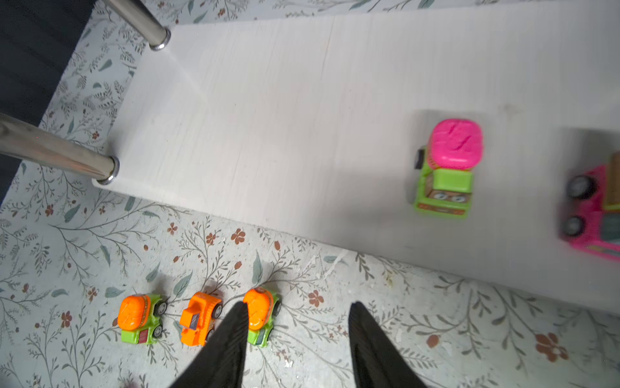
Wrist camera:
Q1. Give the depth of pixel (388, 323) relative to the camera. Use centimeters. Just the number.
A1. 19.2

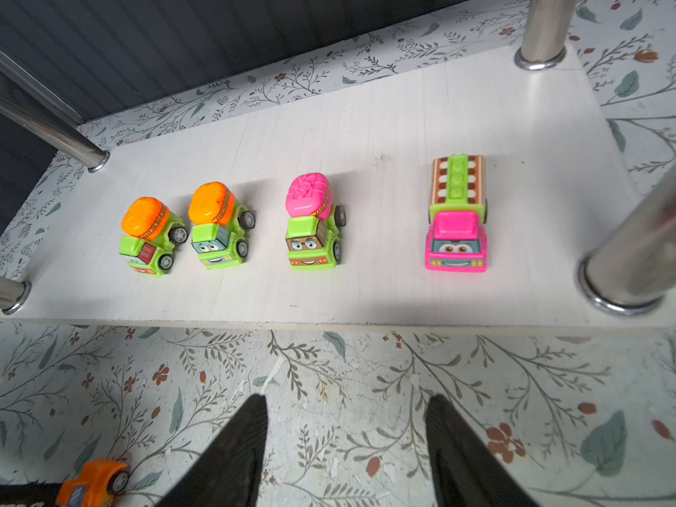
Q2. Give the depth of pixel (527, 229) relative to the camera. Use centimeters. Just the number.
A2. 14.5

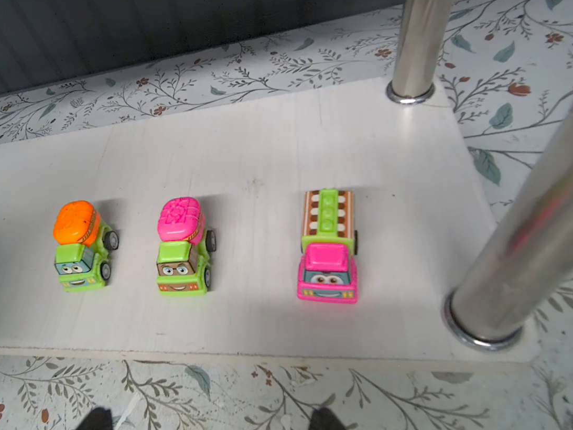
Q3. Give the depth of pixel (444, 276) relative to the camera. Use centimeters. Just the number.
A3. 19.8

